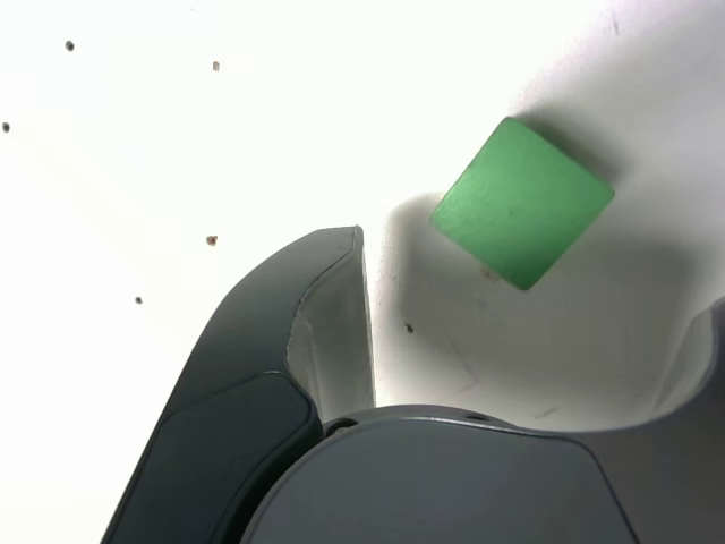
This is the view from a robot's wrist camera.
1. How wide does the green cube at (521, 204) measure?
1.6in.
